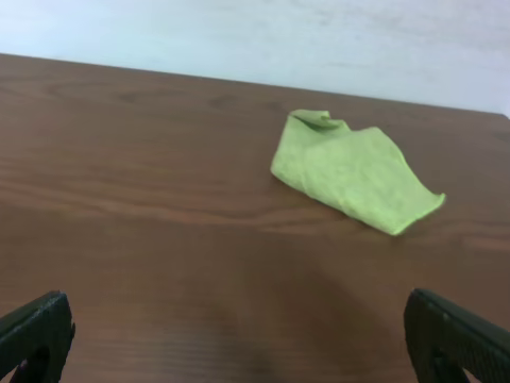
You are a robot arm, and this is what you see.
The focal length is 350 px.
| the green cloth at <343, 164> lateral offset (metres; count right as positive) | +0.13 |
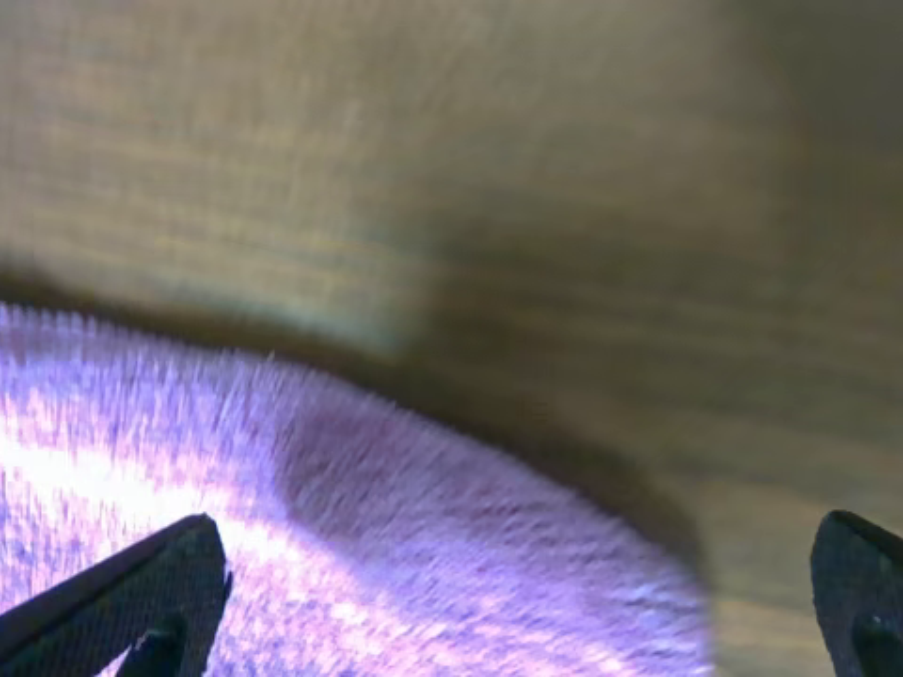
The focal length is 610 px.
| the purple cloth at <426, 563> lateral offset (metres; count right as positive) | -0.02 |
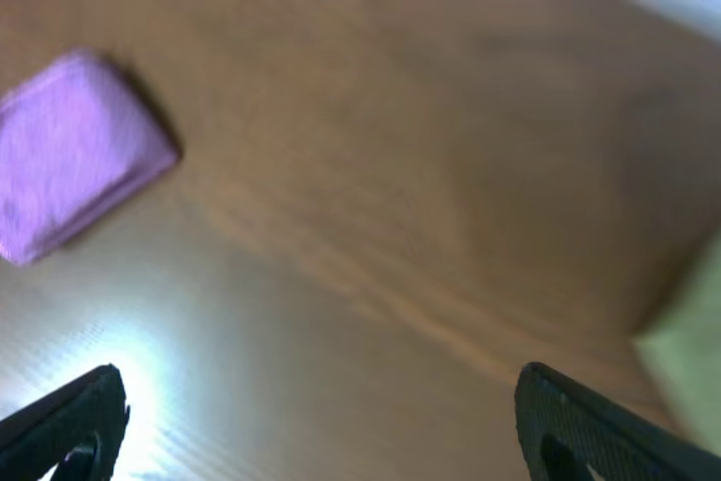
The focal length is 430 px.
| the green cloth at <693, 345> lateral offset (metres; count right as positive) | +0.27 |
